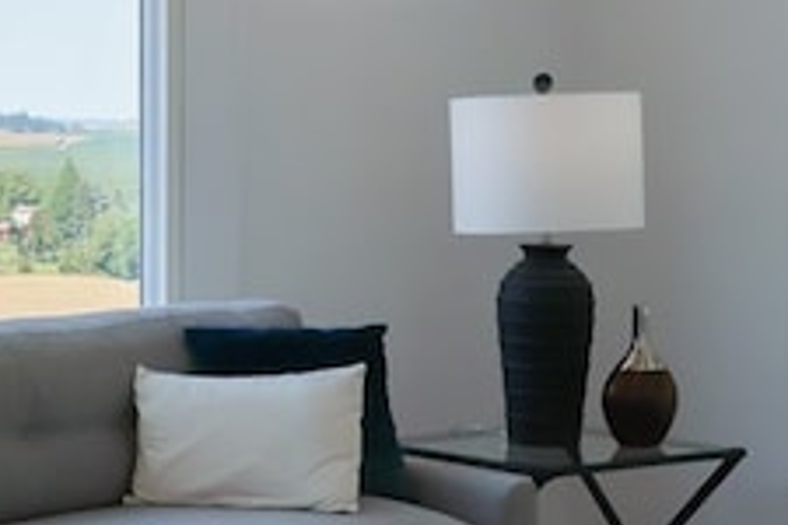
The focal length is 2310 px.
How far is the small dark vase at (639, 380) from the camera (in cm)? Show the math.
Edge pixels: (636, 308), (627, 454)
Actual size ≈ 32.5 cm
Size in pixels = √((636 - 627)² + (454 - 308)²) = 146 px
Depth = focal length × actual size / size in pixels = 2310 × 32.5 / 146 = 514.2 cm
